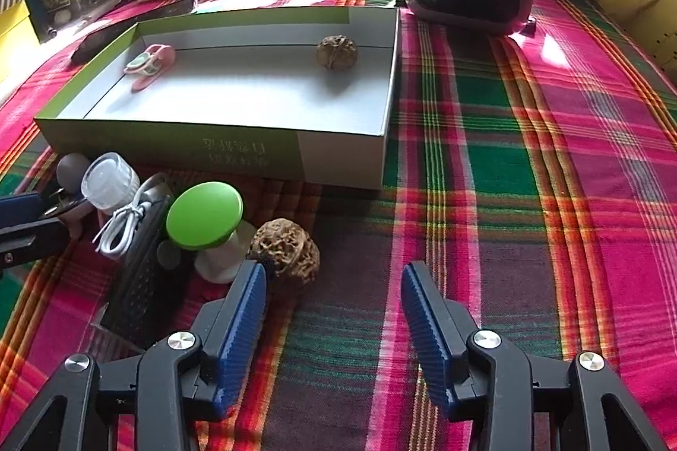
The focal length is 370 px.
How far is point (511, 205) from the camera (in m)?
0.16
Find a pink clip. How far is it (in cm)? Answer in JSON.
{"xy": [148, 64], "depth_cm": 25.8}
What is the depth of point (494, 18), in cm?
26.3
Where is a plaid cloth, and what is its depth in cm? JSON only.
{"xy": [540, 195], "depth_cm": 16.6}
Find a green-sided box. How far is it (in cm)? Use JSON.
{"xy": [190, 136], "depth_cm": 17.3}
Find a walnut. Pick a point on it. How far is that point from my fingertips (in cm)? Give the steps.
Where the fingertips would meet: pixel (333, 278), depth ≈ 12.9 cm
Walnut: pixel (338, 52), depth ≈ 23.1 cm
Forward = object depth - fingertip depth = 23.1 - 12.9 = 10.2 cm
Right of the fingertips ≈ 0.4 cm
Down from the fingertips ≈ -11.9 cm
Distance = sqrt(forward^2 + right^2 + down^2) = sqrt(10.2^2 + 0.4^2 + (-11.9)^2) = 15.7 cm
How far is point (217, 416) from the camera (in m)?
0.06
